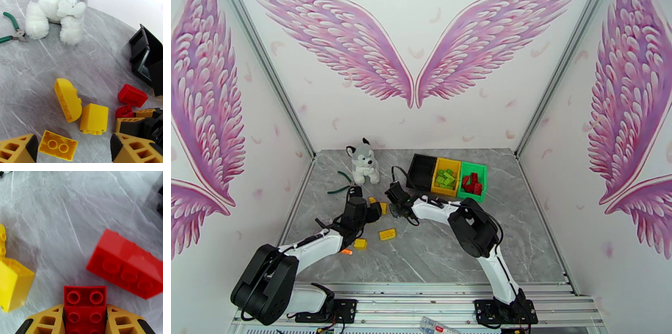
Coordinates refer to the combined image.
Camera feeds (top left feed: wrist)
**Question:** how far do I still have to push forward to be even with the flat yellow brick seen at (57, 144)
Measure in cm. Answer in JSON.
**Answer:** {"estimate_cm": 2.4}

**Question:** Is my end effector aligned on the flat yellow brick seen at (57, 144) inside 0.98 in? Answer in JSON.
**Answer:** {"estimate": false}

